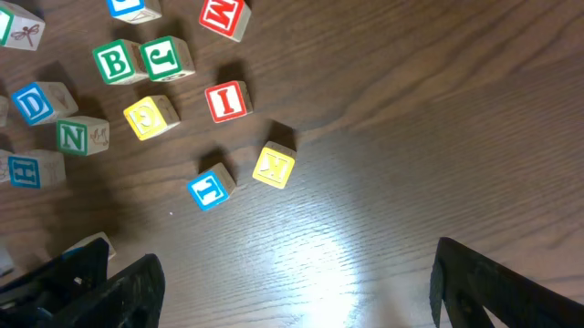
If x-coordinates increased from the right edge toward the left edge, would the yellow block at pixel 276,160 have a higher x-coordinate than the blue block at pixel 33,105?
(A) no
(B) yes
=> (A) no
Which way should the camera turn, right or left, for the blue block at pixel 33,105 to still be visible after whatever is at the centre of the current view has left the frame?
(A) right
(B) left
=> (B) left
